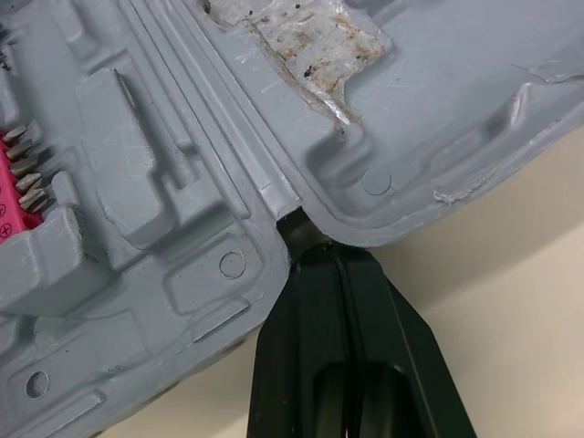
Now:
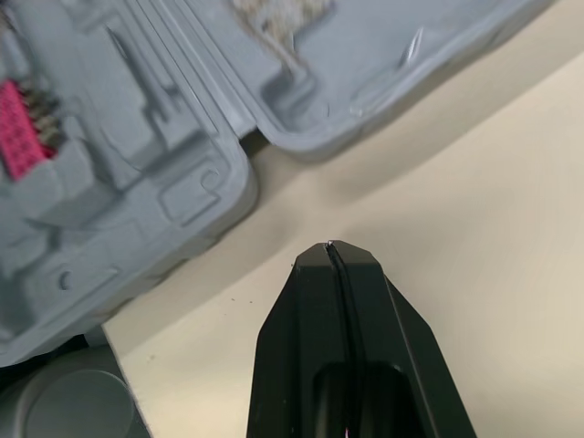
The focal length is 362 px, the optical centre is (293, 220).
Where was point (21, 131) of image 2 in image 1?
[0, 191]
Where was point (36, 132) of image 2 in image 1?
[18, 194]
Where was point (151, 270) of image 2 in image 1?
[148, 398]
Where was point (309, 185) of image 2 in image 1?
hidden
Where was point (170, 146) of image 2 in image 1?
[183, 221]
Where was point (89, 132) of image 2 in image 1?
[83, 193]
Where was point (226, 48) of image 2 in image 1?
[260, 100]
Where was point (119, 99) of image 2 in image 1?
[122, 157]
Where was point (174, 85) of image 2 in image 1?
[193, 143]
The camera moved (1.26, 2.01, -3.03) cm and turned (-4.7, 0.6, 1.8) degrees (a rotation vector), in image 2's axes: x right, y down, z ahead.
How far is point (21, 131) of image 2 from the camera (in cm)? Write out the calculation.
Same point in image 1: (0, 191)
Lens distortion: small
With the camera's turn undone = (0, 191) rotated by (4.7, -0.6, -1.8) degrees = (-10, 170)
Disparity in y = 170 - 131 = 39 px
Pixels from centre = 170 - 220 = -50 px
Depth = (focal length · move down - pixels from centre · move ahead) / disparity = (362 · 2.01 - (-50) · (-3.03)) / 39 = (727.62 - 151.5) / 39 = 576.12 / 39 = 14.8 cm
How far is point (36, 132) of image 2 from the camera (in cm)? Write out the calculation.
Same point in image 1: (18, 194)
Lens distortion: small
With the camera's turn undone = (18, 194) rotated by (4.7, -0.6, -1.8) degrees = (8, 172)
Disparity in y = 172 - 132 = 40 px
Pixels from centre = 172 - 220 = -48 px
Depth = (focal length · move down - pixels from centre · move ahead) / disparity = (362 · 2.01 - (-48) · (-3.03)) / 40 = (727.62 - 145.44) / 40 = 582.18 / 40 = 14.6 cm
